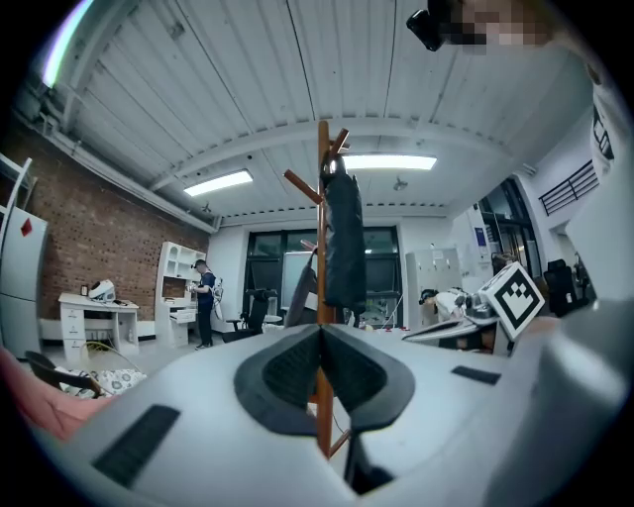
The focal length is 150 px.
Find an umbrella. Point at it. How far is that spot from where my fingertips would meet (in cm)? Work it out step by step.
Where the fingertips would meet: at (326, 321), depth ≈ 11.0 cm
Umbrella: at (345, 238), depth ≈ 21.7 cm
Forward = object depth − fingertip depth = 21.7 − 11.0 = 10.7 cm
Right of the fingertips ≈ 3.5 cm
Down from the fingertips ≈ -7.5 cm
Total distance = √(forward² + right² + down²) = √(10.7² + 3.5² + (-7.5)²) = 13.5 cm
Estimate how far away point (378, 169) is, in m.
1.827
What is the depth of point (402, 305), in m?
2.548
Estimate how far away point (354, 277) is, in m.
0.196
